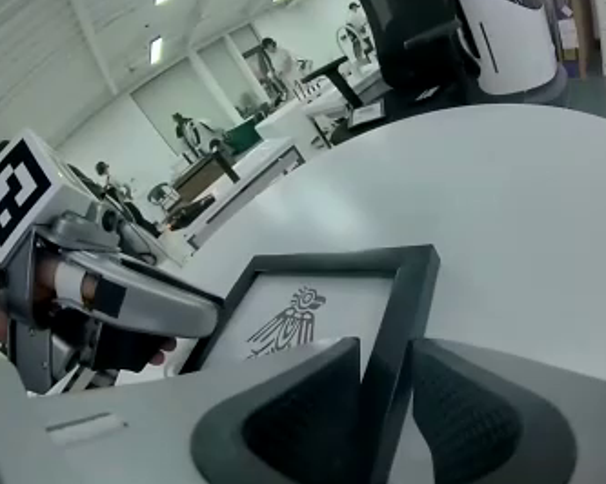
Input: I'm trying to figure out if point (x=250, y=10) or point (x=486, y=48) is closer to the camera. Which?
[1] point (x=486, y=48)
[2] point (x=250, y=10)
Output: 1
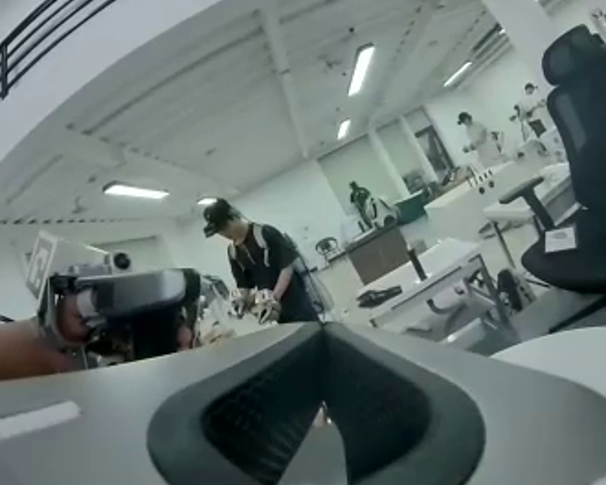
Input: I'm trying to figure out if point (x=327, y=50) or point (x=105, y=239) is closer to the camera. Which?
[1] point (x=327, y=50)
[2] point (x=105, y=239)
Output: 1
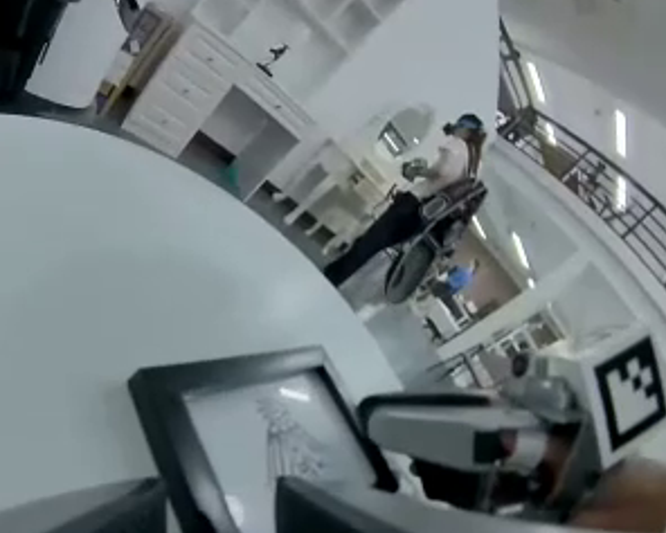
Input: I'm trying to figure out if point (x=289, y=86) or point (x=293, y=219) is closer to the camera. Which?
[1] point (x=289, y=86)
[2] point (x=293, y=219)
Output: 1
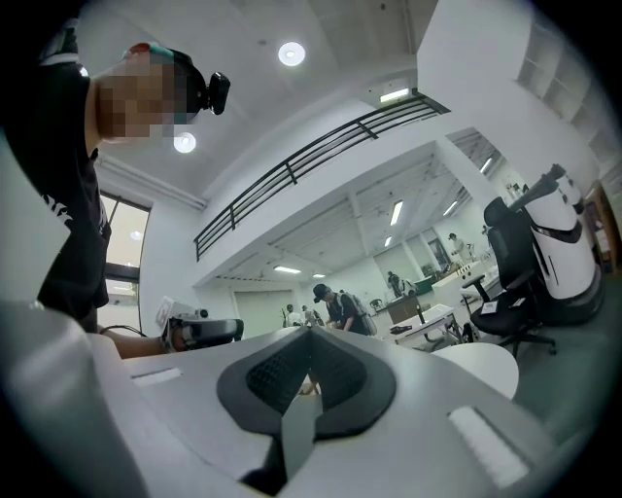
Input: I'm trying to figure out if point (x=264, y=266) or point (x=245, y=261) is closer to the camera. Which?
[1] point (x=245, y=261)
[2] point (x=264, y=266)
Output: 1
